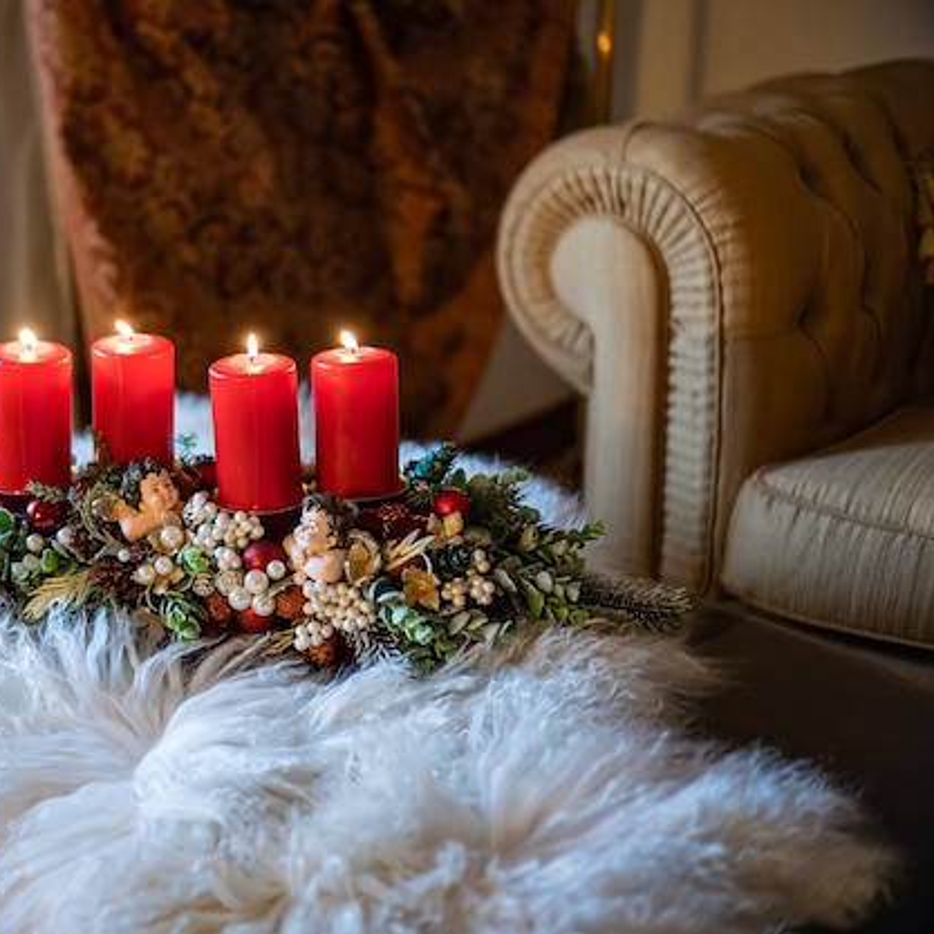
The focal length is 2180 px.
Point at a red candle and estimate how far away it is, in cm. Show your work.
Position in the image: (256, 431)
Edges: (251, 337), (263, 511)
Span in pixels = √((263 - 251)² + (511 - 337)²) = 174 px
Real span ≈ 10.5 cm
Depth = focal length · real span / span in pixels = 2180 · 10.5 / 174 = 131.6 cm
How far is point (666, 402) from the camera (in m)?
1.711
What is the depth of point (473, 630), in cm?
125.3
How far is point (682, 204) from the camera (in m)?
1.643
